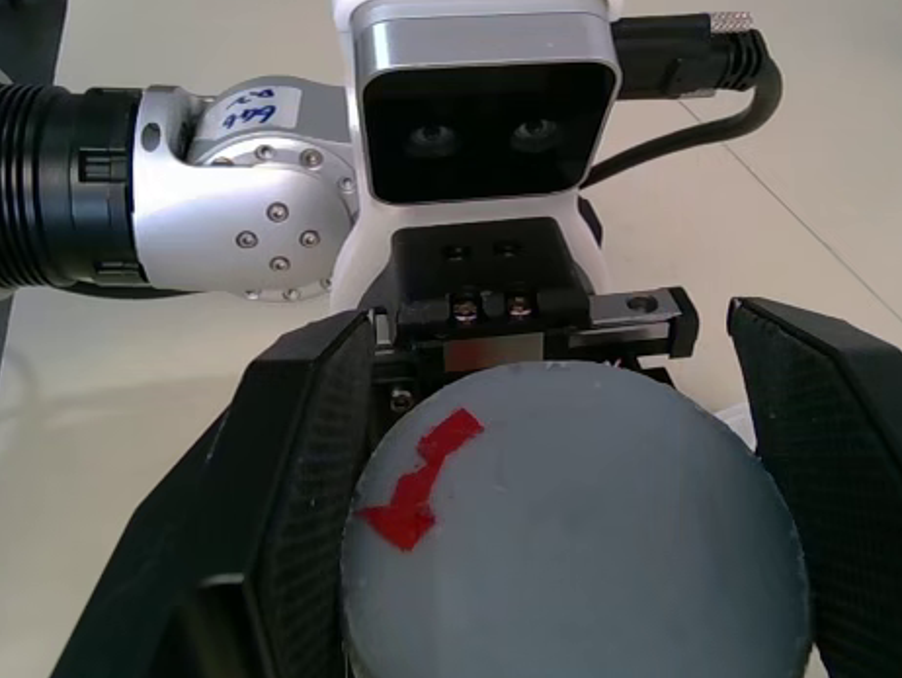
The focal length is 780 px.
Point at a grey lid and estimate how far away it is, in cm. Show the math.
Location: (606, 575)
Edges: (344, 547), (799, 547)
Size in the image = 799 - 344 = 455 px
Real size: about 4.7 cm
Depth = focal length * real size / size in the image = 780 * 4.7 / 455 = 8.1 cm
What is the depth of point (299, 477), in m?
0.067
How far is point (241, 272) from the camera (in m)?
0.206
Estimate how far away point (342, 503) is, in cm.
8.1
